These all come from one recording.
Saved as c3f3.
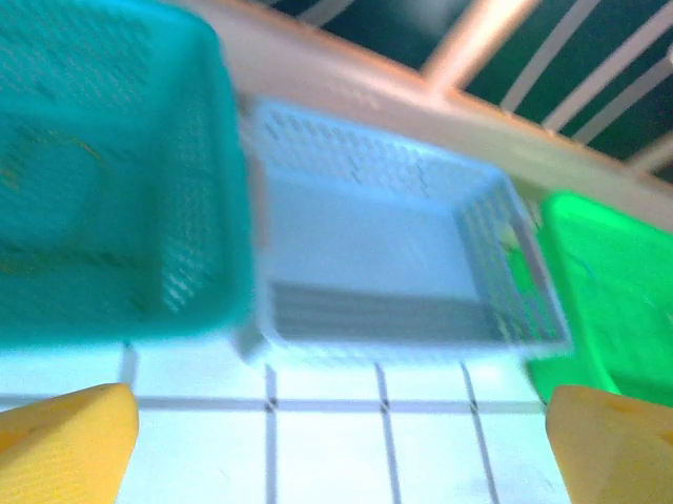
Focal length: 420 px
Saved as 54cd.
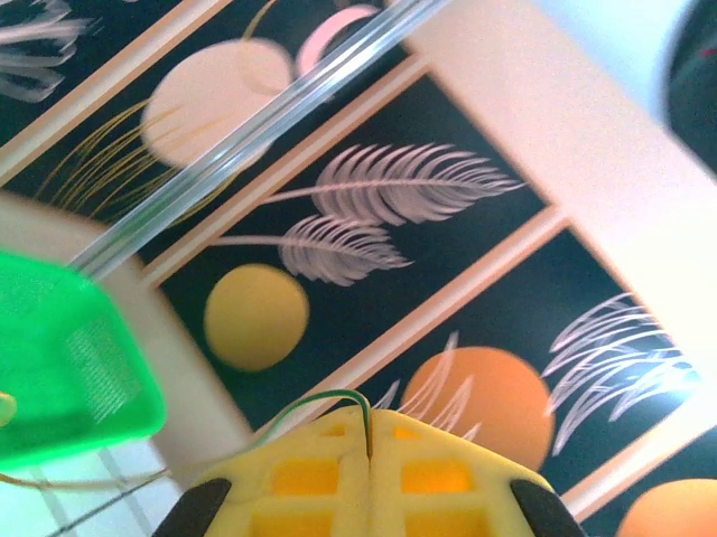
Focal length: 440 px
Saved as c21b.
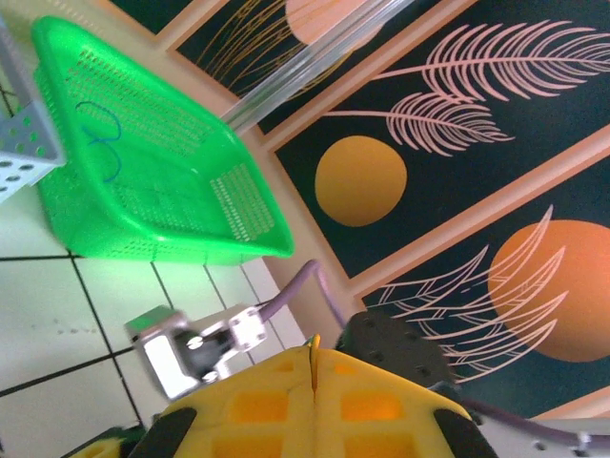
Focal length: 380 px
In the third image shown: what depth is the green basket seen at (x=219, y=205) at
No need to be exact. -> 65 centimeters
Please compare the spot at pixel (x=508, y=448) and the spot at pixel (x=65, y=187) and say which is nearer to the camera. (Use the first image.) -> The spot at pixel (x=65, y=187)
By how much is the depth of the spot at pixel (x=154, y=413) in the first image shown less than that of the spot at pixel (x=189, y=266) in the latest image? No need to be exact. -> 23 centimeters
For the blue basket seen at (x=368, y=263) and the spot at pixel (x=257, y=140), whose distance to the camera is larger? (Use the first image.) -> The blue basket seen at (x=368, y=263)
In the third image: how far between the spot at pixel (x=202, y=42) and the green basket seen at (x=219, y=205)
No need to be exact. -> 26 centimeters
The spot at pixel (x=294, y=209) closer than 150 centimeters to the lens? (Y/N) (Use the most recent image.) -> Y
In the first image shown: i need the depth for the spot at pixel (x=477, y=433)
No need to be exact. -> 38 centimeters
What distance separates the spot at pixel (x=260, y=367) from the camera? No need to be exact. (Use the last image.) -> 8 centimeters
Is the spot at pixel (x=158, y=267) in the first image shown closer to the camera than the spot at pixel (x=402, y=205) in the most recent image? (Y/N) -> Y
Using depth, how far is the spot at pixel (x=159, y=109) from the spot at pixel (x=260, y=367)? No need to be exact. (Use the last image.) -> 52 centimeters
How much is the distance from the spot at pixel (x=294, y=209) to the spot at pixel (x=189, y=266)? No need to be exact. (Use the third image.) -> 32 centimeters
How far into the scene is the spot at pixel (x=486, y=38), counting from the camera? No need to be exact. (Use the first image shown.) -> 39 centimeters
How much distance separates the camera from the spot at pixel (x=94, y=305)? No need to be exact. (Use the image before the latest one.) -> 63 centimeters
